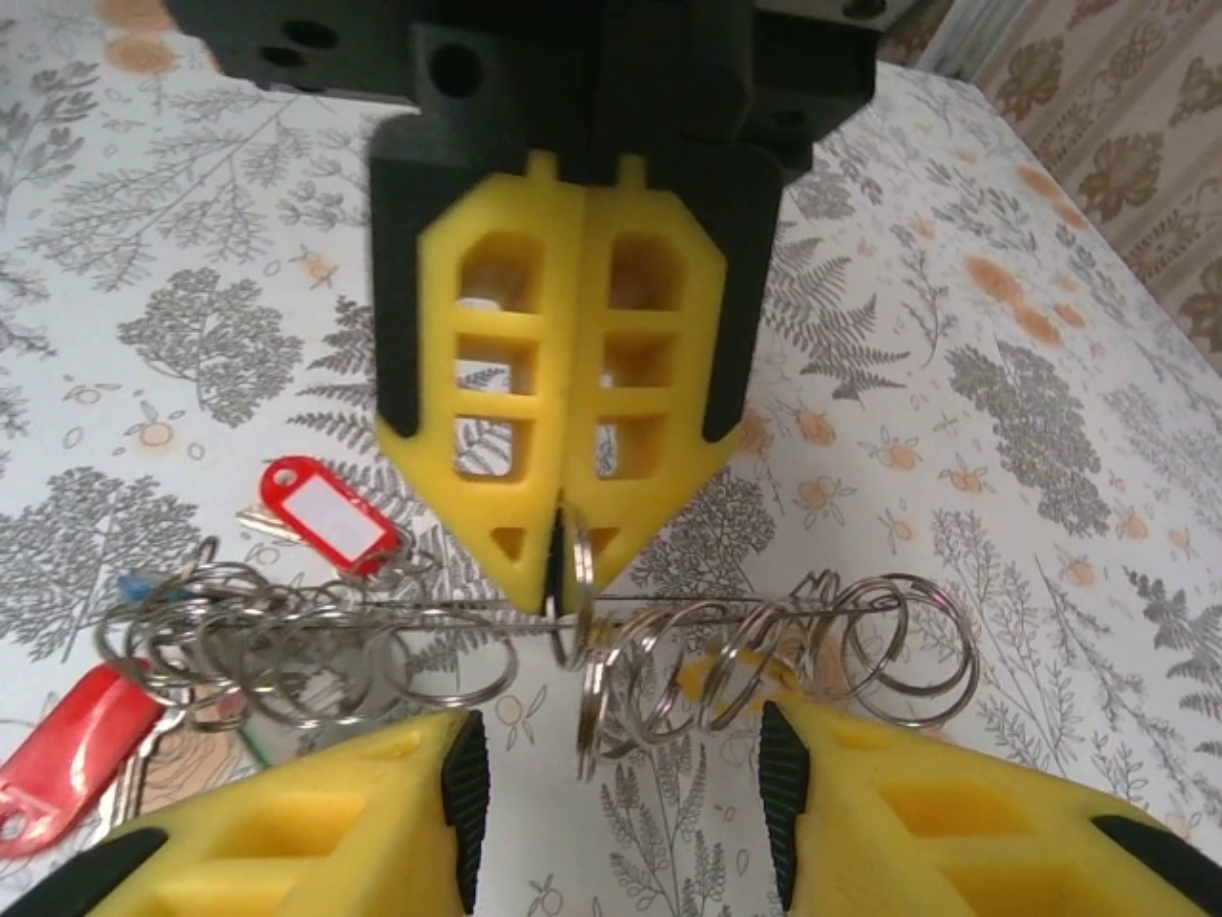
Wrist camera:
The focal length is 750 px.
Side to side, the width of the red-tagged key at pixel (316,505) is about 22 millimeters.
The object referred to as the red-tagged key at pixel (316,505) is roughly 51 millimeters long.
